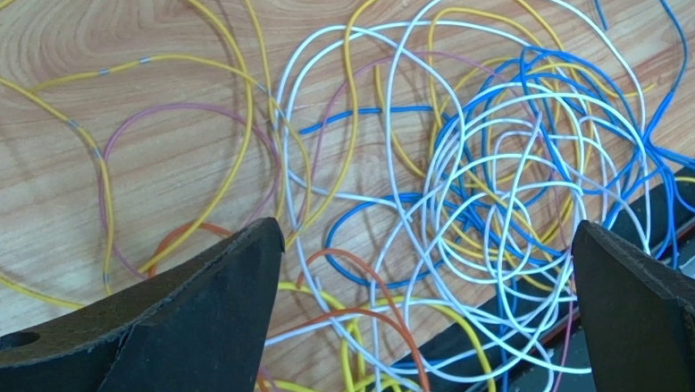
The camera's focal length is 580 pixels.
The distance between the lens and the surface at x=473, y=184 is 271 mm.
The camera is separated from the surface at x=180, y=46 by 239 mm.
From the viewpoint, the surface at x=98, y=191 is farther than the surface at x=168, y=327 by approximately 135 mm.
Ranking the surface at x=557, y=27 and the surface at x=241, y=223 by depth, the farther comes out as the surface at x=557, y=27.
